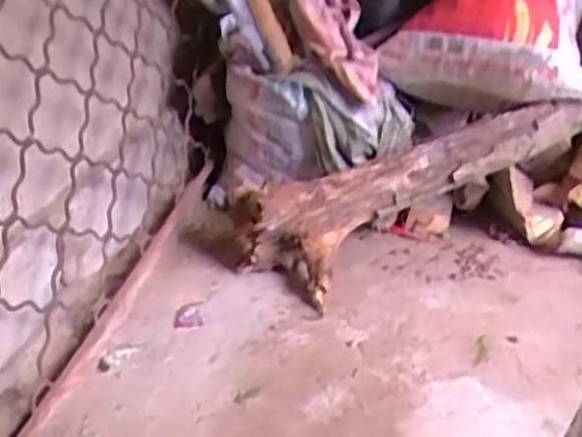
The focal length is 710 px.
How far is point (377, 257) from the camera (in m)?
1.466

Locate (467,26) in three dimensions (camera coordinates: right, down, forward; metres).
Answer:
(0.344, -0.375, 1.393)

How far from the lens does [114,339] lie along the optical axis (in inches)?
48.87

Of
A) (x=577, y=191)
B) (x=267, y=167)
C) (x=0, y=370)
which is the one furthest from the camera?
(x=267, y=167)

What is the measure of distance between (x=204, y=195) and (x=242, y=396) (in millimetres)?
734

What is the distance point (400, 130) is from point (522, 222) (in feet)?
1.023

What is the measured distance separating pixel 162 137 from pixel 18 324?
2.108 ft

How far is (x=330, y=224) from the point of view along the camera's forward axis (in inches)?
54.72

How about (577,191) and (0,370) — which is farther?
(577,191)

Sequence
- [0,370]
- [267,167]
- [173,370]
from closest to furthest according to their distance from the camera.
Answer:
[0,370] → [173,370] → [267,167]

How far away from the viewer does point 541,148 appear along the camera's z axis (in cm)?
138.1

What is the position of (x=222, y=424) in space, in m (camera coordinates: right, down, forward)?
(-0.104, 0.313, 1.077)

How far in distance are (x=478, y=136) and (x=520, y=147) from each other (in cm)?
8.5

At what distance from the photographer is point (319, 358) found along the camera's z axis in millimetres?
1204

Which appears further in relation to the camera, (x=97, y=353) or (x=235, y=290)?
(x=235, y=290)

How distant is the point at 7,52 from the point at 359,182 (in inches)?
27.41

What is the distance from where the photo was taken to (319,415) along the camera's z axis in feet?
3.560

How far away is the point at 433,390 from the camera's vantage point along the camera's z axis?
1.123 metres

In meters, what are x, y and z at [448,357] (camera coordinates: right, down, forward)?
(0.262, 0.231, 1.185)

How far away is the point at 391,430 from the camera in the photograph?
1.044 metres

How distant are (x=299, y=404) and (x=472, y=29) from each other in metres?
0.791

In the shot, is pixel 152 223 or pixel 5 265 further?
pixel 152 223

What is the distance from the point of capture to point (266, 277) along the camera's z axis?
1466 mm
